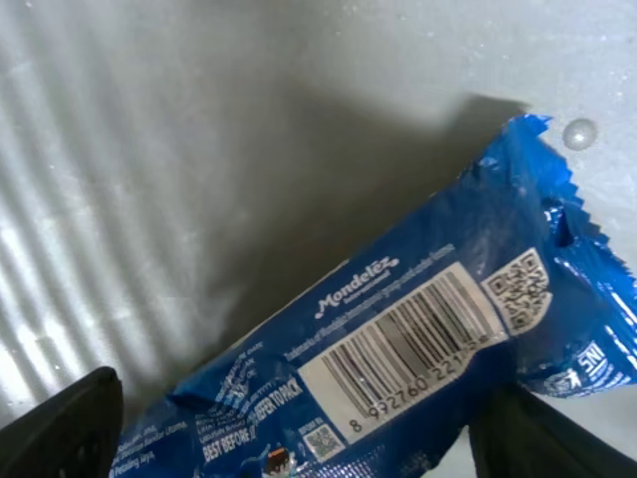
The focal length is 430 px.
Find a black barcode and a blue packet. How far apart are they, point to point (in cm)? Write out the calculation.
Black barcode: at (405, 353), depth: about 8.2 cm
Blue packet: at (491, 298), depth: about 7.8 cm
Difference in the image plane: about 1.8 cm
Depth difference = 8.2 - 7.8 = 0.4 cm
Distance = sqrt(difference in the image plane^2 + depth difference^2) = sqrt(1.8^2 + 0.4^2) = 1.8 cm
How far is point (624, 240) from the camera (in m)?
0.10
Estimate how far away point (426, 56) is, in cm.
9.5
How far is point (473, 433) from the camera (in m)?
0.09
